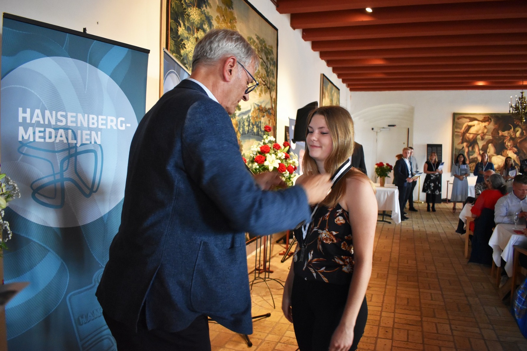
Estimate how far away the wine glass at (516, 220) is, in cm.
417.6
